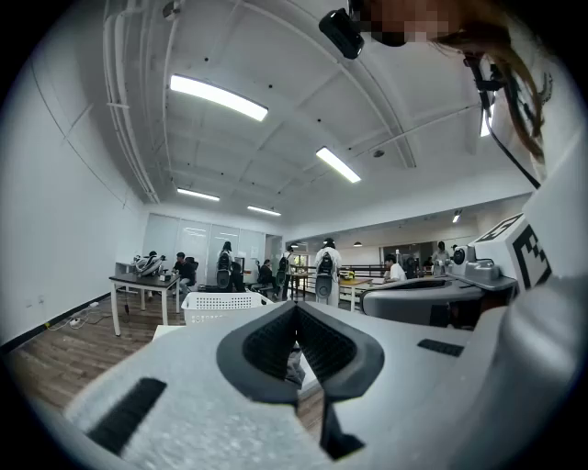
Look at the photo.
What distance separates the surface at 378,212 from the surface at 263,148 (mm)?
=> About 3620 millimeters
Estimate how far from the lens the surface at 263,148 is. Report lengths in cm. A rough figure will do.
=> About 321 centimeters
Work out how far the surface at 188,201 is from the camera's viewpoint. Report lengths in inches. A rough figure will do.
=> About 173 inches
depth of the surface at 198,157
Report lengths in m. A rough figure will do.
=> About 3.28 meters
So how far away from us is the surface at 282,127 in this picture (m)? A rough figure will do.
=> About 2.58 meters
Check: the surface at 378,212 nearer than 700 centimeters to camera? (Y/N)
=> Y
